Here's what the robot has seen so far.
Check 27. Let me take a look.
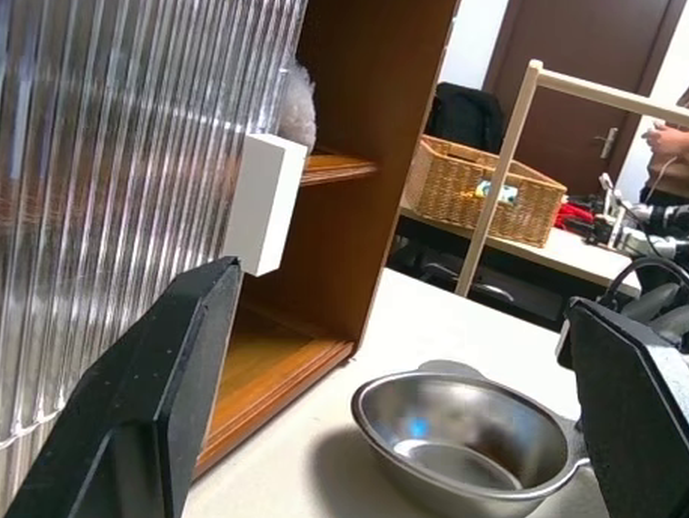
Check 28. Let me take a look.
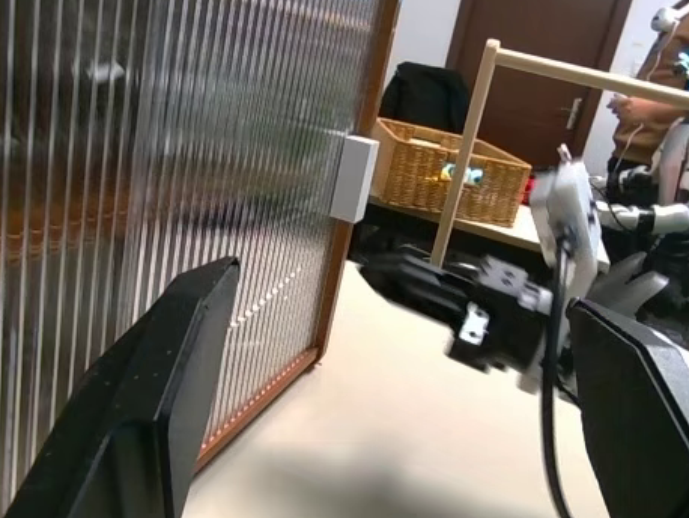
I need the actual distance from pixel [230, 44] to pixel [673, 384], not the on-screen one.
Approx. 0.230 m.
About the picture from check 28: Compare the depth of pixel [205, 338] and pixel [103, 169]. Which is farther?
Pixel [103, 169].
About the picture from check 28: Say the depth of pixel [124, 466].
Approx. 0.072 m.
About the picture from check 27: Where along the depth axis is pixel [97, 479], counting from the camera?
Approx. 0.068 m.
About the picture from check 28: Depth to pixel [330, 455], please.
Approx. 0.412 m.
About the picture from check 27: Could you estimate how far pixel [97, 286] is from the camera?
Approx. 0.211 m.
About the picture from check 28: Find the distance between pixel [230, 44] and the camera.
Approx. 0.257 m.
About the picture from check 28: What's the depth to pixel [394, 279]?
Approx. 0.363 m.
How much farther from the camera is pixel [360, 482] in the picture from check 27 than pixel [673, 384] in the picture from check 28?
0.308 m.
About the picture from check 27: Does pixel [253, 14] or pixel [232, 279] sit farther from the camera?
Pixel [253, 14].
